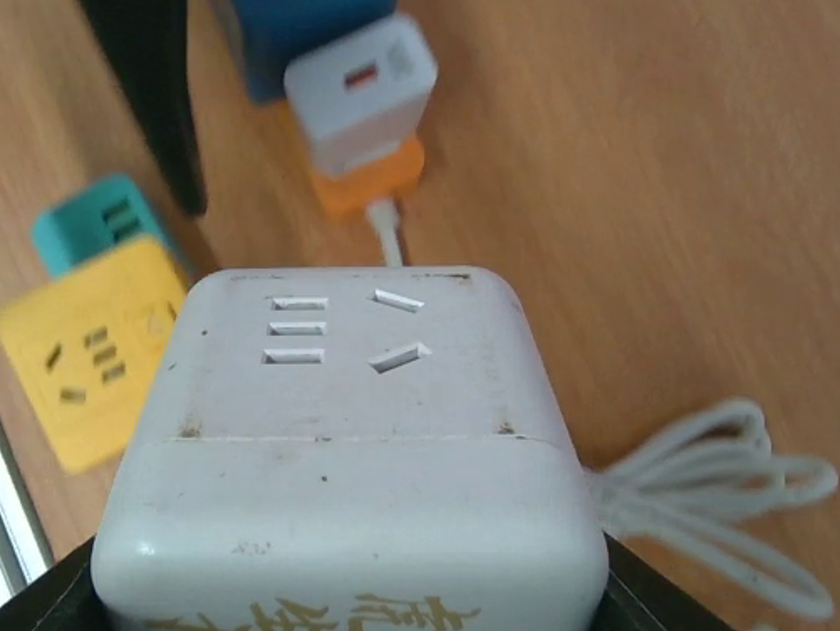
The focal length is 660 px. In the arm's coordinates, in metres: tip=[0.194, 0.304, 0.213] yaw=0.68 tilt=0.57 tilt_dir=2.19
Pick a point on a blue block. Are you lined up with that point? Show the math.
Blue block: pixel (300, 0)
Going straight down, the gripper lands at: (348, 556)
Offset right in the picture ≈ -0.013 m
Offset up in the picture ≈ 0.153 m
Picture right, in the arm's axes = (cos(yaw), sin(yaw)) = (cos(0.68), sin(0.68)) = (0.778, 0.629)
Picture up, in the arm's axes = (-sin(yaw), cos(yaw)) = (-0.629, 0.778)
Move = offset right × picture right + offset up × picture up = -0.013 × (0.778, 0.629) + 0.153 × (-0.629, 0.778) = (-0.106, 0.111) m
New position = tip + move = (0.194, 0.304) + (-0.106, 0.111) = (0.088, 0.415) m
Distance to move = √((-0.106)² + 0.111²) = 0.153 m
Lined up (within 0.02 m)? 0.153 ≥ 0.02, so no
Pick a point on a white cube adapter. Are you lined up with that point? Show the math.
White cube adapter: pixel (346, 480)
Going straight down, the gripper lands at: (348, 556)
Offset right in the picture ≈ -0.002 m
Offset up in the picture ≈ 0.013 m
Picture right, in the arm's axes = (cos(yaw), sin(yaw)) = (cos(0.68), sin(0.68)) = (0.778, 0.629)
Picture up, in the arm's axes = (-sin(yaw), cos(yaw)) = (-0.629, 0.778)
Move = offset right × picture right + offset up × picture up = -0.002 × (0.778, 0.629) + 0.013 × (-0.629, 0.778) = (-0.010, 0.009) m
New position = tip + move = (0.194, 0.304) + (-0.010, 0.009) = (0.184, 0.313) m
Distance to move = √((-0.010)² + 0.009²) = 0.013 m
Lined up (within 0.02 m)? 0.013 < 0.02, so yes
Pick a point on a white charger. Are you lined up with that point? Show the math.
White charger: pixel (357, 84)
Going straight down, the gripper lands at: (348, 556)
Offset right in the picture ≈ 0.007 m
Offset up in the picture ≈ 0.131 m
Picture right, in the arm's axes = (cos(yaw), sin(yaw)) = (cos(0.68), sin(0.68)) = (0.778, 0.629)
Picture up, in the arm's axes = (-sin(yaw), cos(yaw)) = (-0.629, 0.778)
Move = offset right × picture right + offset up × picture up = 0.007 × (0.778, 0.629) + 0.131 × (-0.629, 0.778) = (-0.077, 0.106) m
New position = tip + move = (0.194, 0.304) + (-0.077, 0.106) = (0.117, 0.410) m
Distance to move = √((-0.077)² + 0.106²) = 0.131 m
Lined up (within 0.02 m)? 0.131 ≥ 0.02, so no
